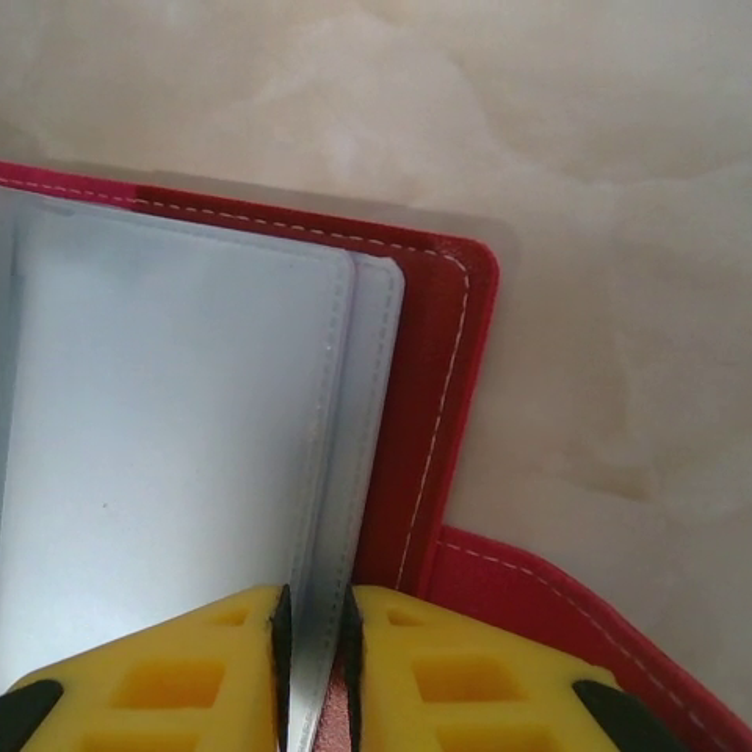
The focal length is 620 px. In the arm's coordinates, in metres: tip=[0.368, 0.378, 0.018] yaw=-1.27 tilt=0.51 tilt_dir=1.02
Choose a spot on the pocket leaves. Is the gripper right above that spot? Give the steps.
Pocket leaves: pixel (347, 472)
Spot straight below the gripper: (319, 615)
Error right in the image ≈ 0.004 m
Error up in the image ≈ 0.023 m
Image right, in the arm's axes = (cos(yaw), sin(yaw)) = (cos(-1.27), sin(-1.27)) = (0.296, -0.955)
Image up, in the arm's axes = (-sin(yaw), cos(yaw)) = (0.955, 0.296)
Move = error right × image right + error up × image up = 0.004 × (0.296, -0.955) + 0.023 × (0.955, 0.296) = (0.023, 0.003) m
Target = tip + move = (0.368, 0.378) + (0.023, 0.003) = (0.391, 0.381) m
Length of the move = √(0.023² + 0.003²) = 0.023 m
Lined up (within 0.02 m)? 0.023 ≥ 0.02, so no
